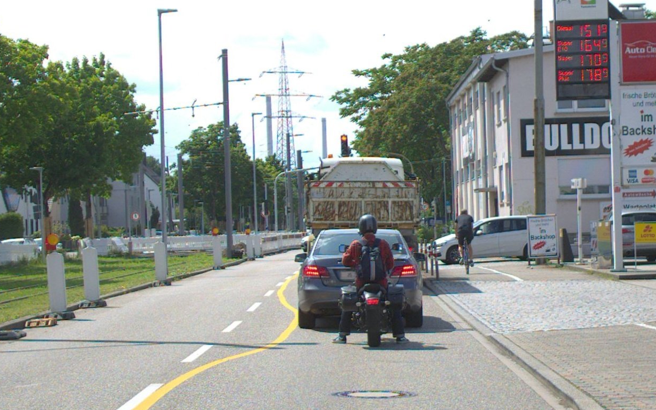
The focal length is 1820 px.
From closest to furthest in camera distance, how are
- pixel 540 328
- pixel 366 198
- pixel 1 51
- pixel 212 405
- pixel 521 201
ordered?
pixel 212 405, pixel 540 328, pixel 366 198, pixel 521 201, pixel 1 51

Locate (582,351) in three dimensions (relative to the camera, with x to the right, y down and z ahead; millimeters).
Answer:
(2862, 1640, 20430)

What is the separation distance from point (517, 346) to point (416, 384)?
16.7 feet

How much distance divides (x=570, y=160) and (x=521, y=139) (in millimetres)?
3649

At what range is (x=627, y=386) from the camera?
52.3 ft

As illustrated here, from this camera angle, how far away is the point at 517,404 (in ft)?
50.1

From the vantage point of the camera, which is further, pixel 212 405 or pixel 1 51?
pixel 1 51

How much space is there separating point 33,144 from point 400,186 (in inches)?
1646

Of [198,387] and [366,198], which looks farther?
[366,198]

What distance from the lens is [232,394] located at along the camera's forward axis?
16279mm

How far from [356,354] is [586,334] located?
3.50 m

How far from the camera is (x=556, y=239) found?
52.4 m

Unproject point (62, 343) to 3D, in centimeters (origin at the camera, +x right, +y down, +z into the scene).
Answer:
(-369, 192, 2543)

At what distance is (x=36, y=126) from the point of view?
252 ft

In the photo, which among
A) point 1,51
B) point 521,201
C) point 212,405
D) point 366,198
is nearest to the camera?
point 212,405

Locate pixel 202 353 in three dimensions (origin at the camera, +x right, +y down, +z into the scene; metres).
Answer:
(-1.50, 1.77, 21.77)

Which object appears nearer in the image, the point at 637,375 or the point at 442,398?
the point at 442,398

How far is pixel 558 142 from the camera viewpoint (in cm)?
5469

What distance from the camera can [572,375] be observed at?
17413mm

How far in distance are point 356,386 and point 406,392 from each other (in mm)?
723

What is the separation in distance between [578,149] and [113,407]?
5352 centimetres

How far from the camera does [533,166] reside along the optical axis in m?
67.6

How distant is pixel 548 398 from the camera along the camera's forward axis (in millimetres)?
15838
